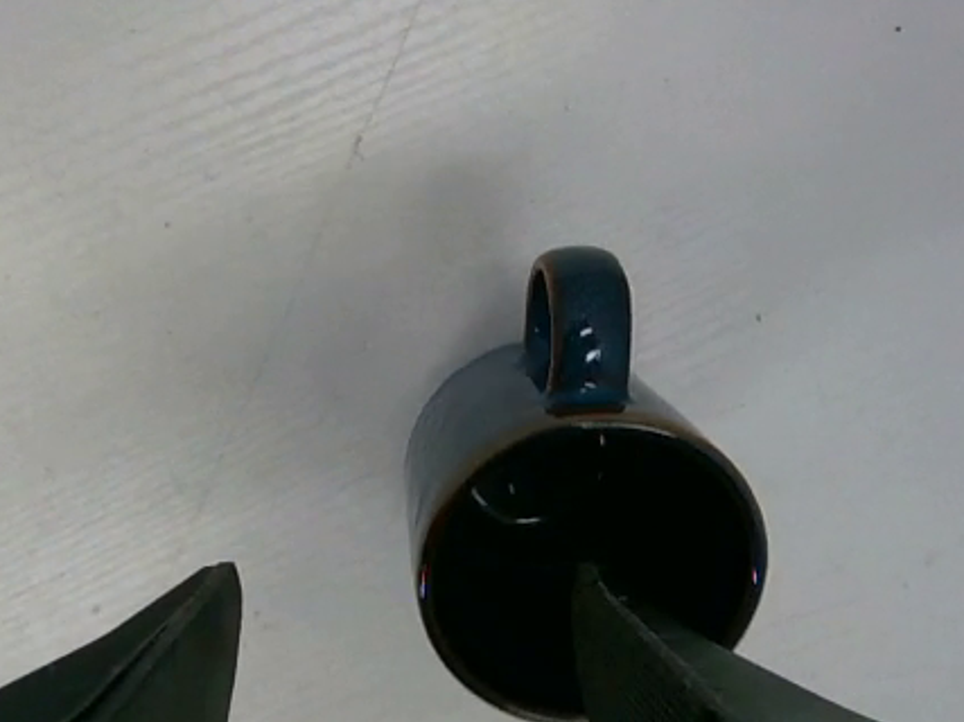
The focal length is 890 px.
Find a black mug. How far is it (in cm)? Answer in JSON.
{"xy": [518, 429], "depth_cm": 15.2}
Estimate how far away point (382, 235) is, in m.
0.214
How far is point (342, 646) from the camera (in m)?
0.249
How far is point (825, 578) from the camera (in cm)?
24.8
